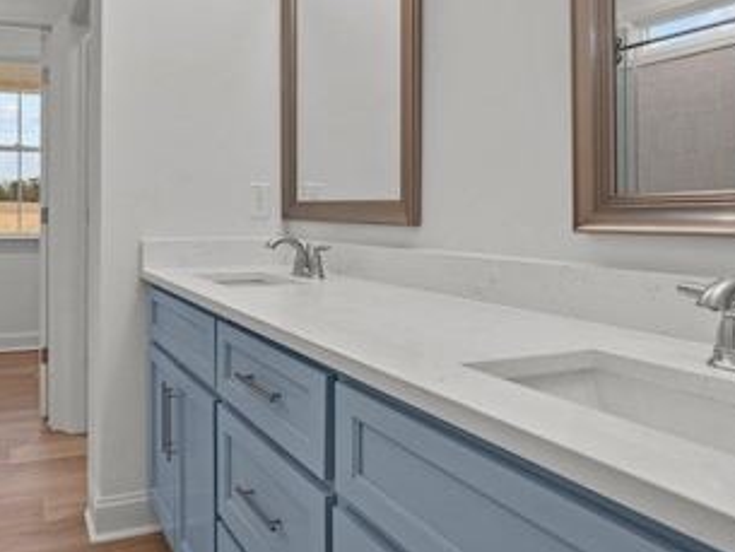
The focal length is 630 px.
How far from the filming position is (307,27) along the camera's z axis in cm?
210

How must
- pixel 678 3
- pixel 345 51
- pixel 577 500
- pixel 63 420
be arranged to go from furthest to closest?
1. pixel 63 420
2. pixel 345 51
3. pixel 678 3
4. pixel 577 500

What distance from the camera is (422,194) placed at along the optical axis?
5.76 ft

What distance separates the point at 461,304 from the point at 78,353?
2018mm

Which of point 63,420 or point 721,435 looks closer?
point 721,435

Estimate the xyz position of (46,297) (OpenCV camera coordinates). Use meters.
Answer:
(-1.63, 0.12, 2.96)

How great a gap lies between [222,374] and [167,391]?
1.58 feet

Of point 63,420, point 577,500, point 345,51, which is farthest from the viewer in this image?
point 63,420

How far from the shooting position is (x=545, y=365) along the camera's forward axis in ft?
3.38

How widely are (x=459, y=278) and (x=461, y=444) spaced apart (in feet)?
2.80

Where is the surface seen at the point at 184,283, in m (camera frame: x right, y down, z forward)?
(-0.51, 0.02, 1.68)

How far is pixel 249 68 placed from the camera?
2.18 meters

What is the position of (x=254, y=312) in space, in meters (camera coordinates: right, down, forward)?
(-0.23, 0.07, 1.25)

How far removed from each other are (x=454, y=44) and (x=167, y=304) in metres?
1.06

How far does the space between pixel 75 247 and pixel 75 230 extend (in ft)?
0.26

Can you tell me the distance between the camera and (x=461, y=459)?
77cm

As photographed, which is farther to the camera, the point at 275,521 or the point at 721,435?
the point at 275,521

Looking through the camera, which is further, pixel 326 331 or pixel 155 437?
pixel 155 437

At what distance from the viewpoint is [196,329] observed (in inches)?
62.4

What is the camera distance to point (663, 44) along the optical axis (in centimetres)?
119

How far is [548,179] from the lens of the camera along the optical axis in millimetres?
1423

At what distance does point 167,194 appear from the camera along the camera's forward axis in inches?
80.6

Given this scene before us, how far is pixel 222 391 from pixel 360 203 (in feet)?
2.55
